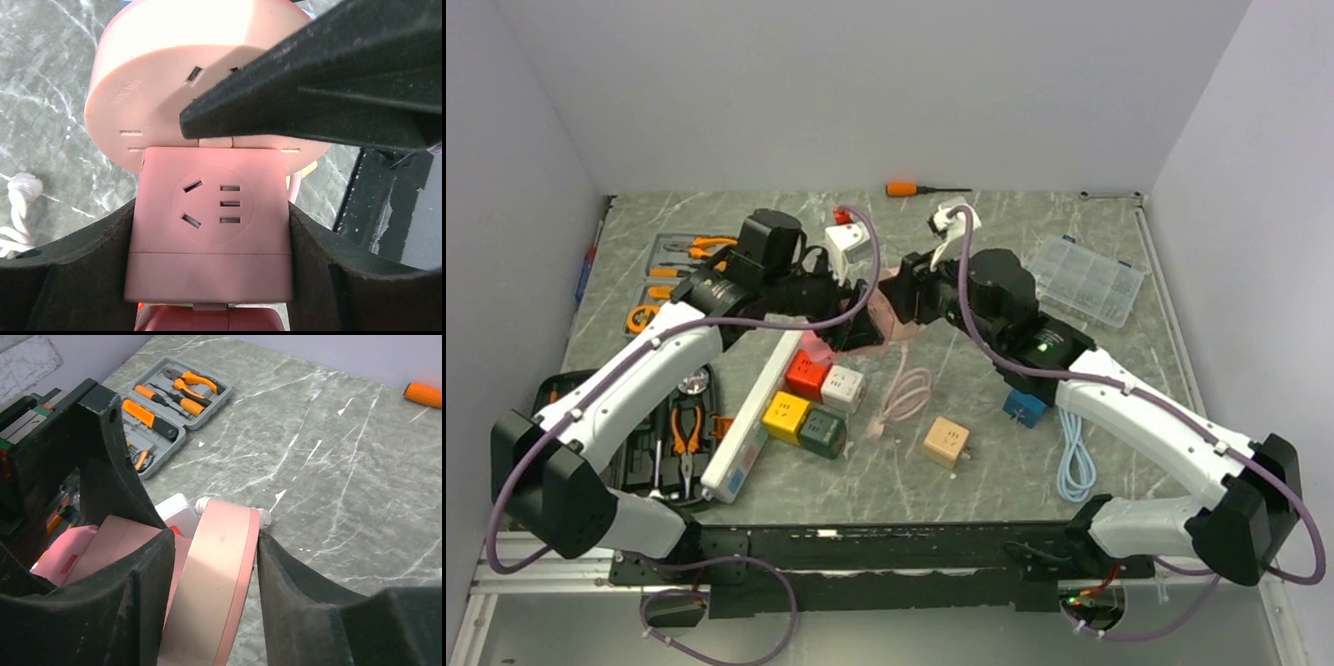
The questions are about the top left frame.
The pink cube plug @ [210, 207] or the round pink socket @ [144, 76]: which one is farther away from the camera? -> The pink cube plug.
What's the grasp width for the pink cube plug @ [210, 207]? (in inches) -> ~2.2 inches.
